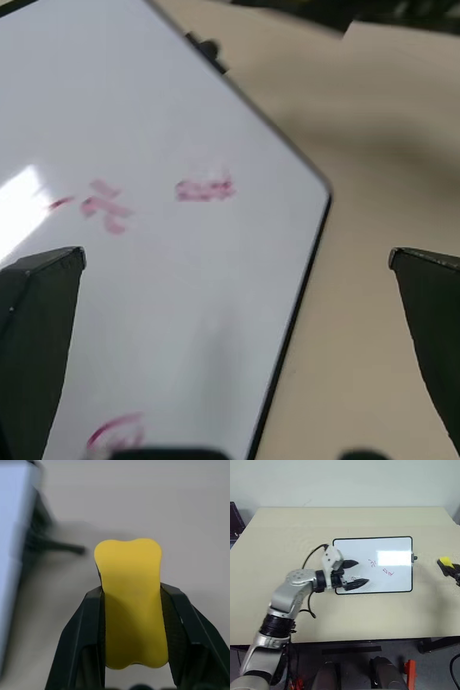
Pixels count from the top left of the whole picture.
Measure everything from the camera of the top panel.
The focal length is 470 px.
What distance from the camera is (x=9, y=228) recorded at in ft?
0.52

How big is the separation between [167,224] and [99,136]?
0.165ft

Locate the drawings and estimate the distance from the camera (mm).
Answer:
(203, 189), 236 mm

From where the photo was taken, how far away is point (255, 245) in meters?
0.24

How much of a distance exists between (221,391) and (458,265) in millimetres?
130

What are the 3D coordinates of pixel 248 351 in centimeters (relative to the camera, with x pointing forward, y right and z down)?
(20.9, 0.8, 5.4)

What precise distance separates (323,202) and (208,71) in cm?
11.0

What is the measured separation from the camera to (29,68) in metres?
0.20

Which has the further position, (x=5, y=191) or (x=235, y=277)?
(x=235, y=277)

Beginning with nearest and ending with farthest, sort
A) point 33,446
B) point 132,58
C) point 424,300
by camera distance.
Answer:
point 33,446 < point 424,300 < point 132,58

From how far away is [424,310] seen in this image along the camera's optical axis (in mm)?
93

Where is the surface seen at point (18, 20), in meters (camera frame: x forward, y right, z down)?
(0.203, -0.096, -0.095)

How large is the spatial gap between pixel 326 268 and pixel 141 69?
0.15 metres

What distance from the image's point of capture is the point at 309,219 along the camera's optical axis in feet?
0.94

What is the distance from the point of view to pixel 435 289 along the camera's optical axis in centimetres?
9.0

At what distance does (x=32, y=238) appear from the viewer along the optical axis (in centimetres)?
16.4

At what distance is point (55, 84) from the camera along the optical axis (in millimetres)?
201

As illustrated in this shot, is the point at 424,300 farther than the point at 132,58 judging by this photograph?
No
